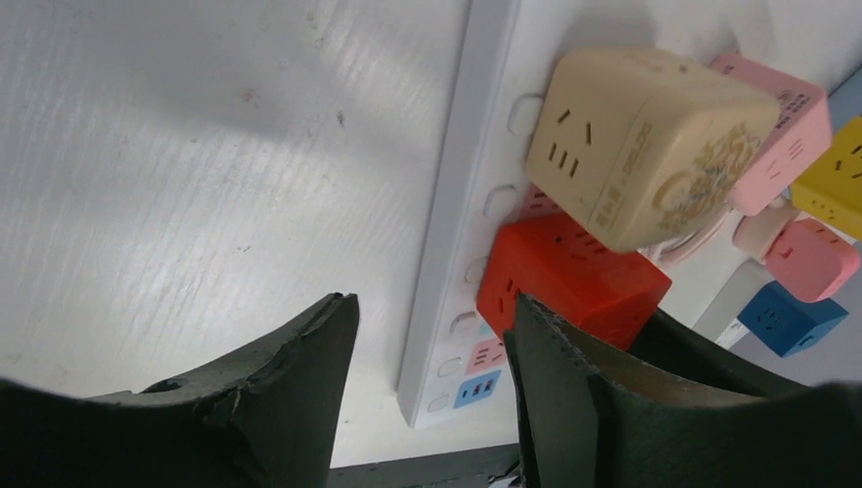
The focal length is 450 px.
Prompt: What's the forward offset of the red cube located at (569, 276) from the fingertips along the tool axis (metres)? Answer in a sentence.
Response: The remaining forward travel before the fingers are even with the red cube located at (569, 276) is 0.025 m.

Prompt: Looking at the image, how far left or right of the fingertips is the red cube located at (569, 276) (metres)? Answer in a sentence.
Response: Relative to the jaws, the side-to-side position of the red cube located at (569, 276) is 0.058 m right.

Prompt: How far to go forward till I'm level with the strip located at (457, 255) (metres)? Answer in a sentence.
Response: Along the gripper's pointing direction, the strip located at (457, 255) lies ahead of the fingertips by 0.047 m.

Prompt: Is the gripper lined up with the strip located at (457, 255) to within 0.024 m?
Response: no

